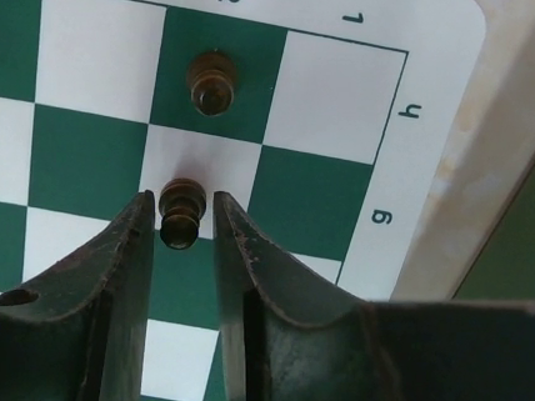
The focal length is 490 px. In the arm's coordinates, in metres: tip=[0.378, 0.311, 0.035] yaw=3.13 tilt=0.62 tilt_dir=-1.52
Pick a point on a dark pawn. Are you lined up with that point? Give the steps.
Dark pawn: pixel (180, 214)
Going straight down, the gripper lands at: (183, 202)
Error right in the image: about -0.001 m
Error up in the image: about -0.003 m
Image right, in the arm's axes = (cos(yaw), sin(yaw)) = (cos(3.13), sin(3.13)) = (-1.000, 0.012)
Image up, in the arm's axes = (-sin(yaw), cos(yaw)) = (-0.012, -1.000)
Move = error right * image right + error up * image up = -0.001 * (-1.000, 0.012) + (-0.003) * (-0.012, -1.000) = (0.001, 0.003) m
Goal = tip + move = (0.378, 0.311) + (0.001, 0.003) = (0.379, 0.314) m
Length of the move = sqrt(0.001^2 + 0.003^2) = 0.003 m
Lined up (within 0.02 m)? 0.003 < 0.02, so yes
